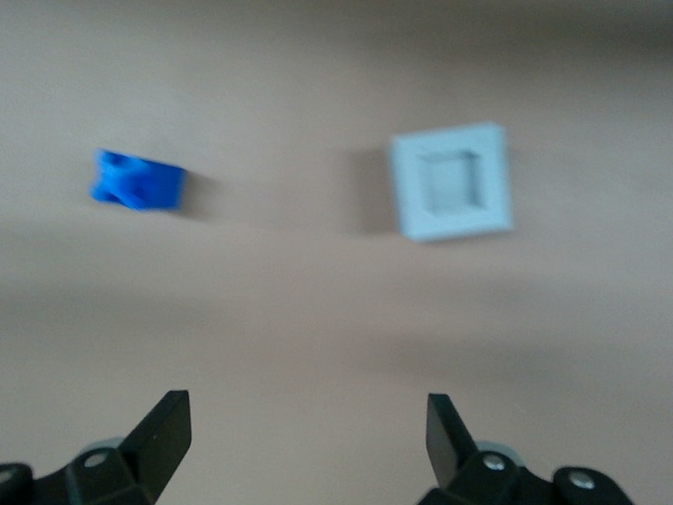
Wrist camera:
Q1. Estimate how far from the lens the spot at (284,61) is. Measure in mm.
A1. It's about 421mm away.

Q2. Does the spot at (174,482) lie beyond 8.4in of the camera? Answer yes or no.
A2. yes

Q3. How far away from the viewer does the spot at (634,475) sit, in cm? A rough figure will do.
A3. 47cm.

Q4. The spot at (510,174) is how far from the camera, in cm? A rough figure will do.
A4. Somewhere near 43cm.

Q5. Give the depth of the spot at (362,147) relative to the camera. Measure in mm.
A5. The spot at (362,147) sits about 431mm away.

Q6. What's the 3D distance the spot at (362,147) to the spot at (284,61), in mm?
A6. Roughly 121mm in a straight line.

